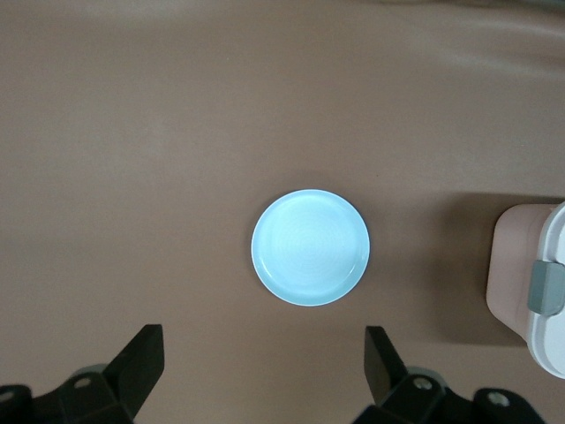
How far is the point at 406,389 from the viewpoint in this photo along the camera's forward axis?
0.103 m

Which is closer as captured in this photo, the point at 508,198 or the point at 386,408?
the point at 386,408

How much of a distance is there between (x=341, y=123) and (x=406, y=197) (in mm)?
159

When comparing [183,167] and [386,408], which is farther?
[183,167]

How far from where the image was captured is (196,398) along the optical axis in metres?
0.576

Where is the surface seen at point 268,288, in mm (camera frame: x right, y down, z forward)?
(-26, 115, 541)

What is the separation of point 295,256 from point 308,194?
0.102 metres

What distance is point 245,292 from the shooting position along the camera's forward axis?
56.1 centimetres

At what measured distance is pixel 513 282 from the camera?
0.486 m

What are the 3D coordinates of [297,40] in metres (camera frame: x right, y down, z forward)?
(0.018, -0.271, 0.525)

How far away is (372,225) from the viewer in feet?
1.826

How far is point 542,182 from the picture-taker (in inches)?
21.95

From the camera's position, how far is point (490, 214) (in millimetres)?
560

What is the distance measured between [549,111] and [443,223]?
9.68 inches

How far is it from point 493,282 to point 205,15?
614mm

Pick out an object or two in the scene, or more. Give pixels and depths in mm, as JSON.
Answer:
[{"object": "blue plate", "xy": [308, 247], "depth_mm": 550}]

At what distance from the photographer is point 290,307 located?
566 mm
